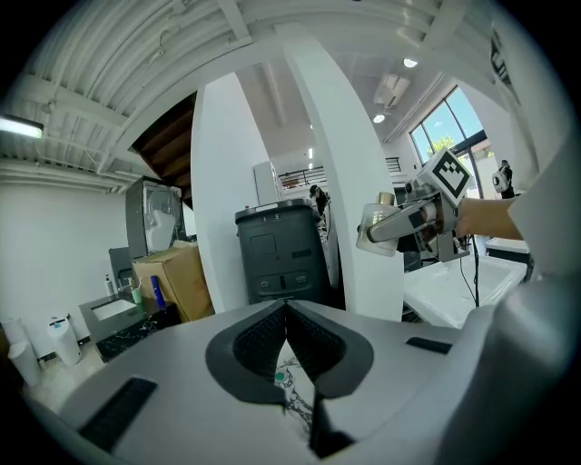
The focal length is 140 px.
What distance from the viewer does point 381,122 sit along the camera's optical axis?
453.2 cm

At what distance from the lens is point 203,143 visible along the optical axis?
0.827m

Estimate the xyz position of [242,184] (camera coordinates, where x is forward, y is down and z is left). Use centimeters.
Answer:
(146.1, -54.2, 51.6)

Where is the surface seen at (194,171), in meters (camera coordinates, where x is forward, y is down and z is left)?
(0.801, -0.430, 0.654)

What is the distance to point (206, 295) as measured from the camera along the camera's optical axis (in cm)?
82.9

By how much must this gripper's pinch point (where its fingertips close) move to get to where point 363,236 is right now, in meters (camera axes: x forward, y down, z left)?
(0.082, -0.047, -0.106)

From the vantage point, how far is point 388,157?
534.2 centimetres

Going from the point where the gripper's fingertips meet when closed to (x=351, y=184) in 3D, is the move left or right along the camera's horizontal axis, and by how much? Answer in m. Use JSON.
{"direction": "right", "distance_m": 0.216}

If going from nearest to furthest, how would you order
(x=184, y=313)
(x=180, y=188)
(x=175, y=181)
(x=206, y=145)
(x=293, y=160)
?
1. (x=184, y=313)
2. (x=206, y=145)
3. (x=180, y=188)
4. (x=175, y=181)
5. (x=293, y=160)

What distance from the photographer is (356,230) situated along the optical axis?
45.0cm

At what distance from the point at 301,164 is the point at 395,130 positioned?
4951 millimetres

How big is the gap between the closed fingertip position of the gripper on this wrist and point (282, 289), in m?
0.770

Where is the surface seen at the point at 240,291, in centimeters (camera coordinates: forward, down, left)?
(100.5, 46.5, 38.3)

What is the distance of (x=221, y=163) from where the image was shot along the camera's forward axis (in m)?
1.069

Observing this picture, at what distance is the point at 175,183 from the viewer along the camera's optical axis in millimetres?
1881

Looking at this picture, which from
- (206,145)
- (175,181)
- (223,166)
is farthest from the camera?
(175,181)

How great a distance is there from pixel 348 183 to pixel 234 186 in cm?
113.7

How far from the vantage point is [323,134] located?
1.530 feet

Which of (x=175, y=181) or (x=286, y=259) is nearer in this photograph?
(x=286, y=259)

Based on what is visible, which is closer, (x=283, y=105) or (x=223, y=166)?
(x=223, y=166)

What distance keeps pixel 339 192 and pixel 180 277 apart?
0.947 meters

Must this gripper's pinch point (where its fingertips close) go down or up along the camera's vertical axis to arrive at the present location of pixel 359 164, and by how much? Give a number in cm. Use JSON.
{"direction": "up", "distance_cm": 30.0}

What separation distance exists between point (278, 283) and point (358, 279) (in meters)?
0.506

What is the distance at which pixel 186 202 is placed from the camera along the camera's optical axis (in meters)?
2.254

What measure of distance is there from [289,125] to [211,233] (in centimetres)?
552.1

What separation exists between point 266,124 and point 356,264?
5.753 metres

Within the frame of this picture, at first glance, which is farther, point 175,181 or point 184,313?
point 175,181
